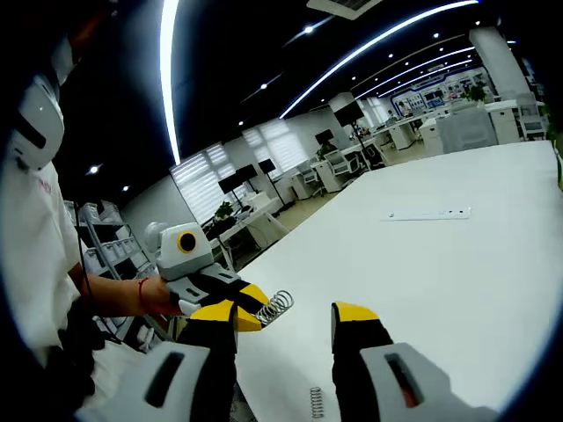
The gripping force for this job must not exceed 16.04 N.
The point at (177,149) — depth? 3.13 metres.
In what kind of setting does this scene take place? An open-plan office or workshop
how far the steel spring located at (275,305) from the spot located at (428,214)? 0.48 metres.
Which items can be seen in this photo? Springs, grippers, a white table, a flat white strip, monitors, chairs, shelves
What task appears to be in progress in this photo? Picking up and handling springs
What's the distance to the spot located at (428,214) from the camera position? 0.40 metres.
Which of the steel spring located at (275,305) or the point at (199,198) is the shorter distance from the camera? The steel spring located at (275,305).
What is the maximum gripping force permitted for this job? 16.04 N
